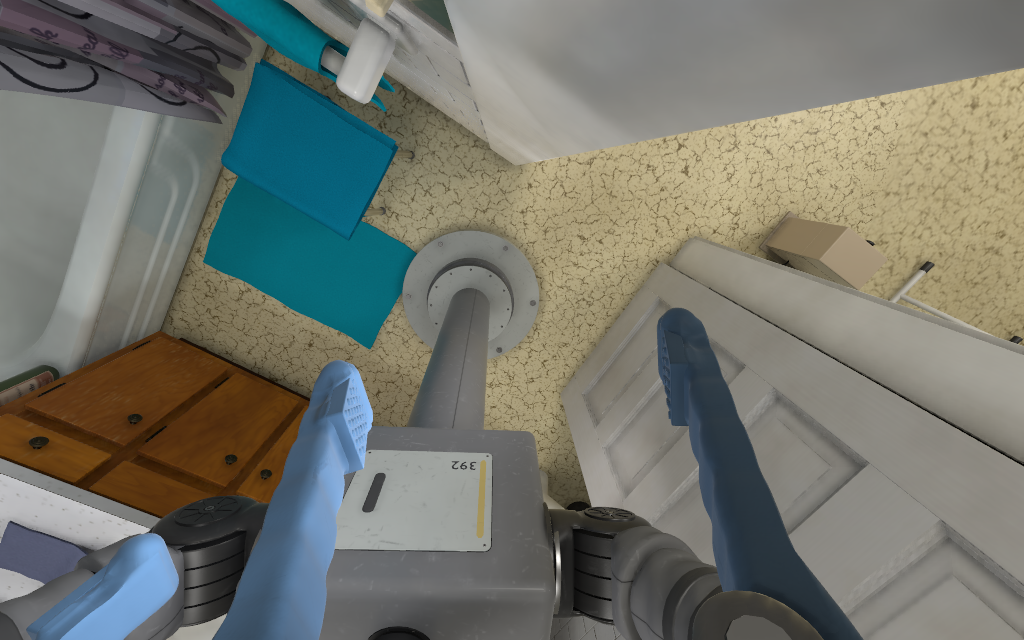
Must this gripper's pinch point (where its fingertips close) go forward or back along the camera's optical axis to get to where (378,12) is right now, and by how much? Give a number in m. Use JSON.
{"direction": "forward", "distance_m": 0.048}

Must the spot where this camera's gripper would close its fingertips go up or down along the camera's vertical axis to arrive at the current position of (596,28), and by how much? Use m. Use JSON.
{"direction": "up", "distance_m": 0.102}

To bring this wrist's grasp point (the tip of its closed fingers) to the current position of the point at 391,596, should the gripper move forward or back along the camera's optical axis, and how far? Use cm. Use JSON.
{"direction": "forward", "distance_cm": 21.7}

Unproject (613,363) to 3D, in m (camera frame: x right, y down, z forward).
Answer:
(0.390, 0.167, 1.556)

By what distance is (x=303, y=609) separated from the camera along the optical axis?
8.6cm

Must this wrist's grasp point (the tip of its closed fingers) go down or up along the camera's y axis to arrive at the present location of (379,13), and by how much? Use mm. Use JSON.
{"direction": "up", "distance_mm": 189}

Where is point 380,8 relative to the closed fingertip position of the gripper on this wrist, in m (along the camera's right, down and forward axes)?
(-0.070, -0.189, 0.044)

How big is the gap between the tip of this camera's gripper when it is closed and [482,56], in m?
0.18

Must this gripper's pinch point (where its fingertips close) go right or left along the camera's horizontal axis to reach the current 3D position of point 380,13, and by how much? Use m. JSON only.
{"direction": "left", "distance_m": 0.071}

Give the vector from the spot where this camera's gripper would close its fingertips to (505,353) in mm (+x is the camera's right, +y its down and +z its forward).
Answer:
(-27, 124, 1563)

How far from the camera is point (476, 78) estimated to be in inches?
12.03

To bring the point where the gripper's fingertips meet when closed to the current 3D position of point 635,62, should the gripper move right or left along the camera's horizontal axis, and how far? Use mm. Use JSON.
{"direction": "right", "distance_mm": 37}

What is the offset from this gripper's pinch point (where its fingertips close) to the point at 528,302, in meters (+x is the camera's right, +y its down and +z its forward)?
(0.067, -0.090, 1.438)

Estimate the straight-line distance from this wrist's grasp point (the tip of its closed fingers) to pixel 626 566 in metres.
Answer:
0.34

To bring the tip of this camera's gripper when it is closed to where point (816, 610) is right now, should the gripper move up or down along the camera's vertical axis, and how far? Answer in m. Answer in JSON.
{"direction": "down", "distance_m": 0.024}

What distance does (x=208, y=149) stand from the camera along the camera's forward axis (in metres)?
1.33

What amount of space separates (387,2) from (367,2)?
1.1 cm

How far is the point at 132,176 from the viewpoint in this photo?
1.11 metres
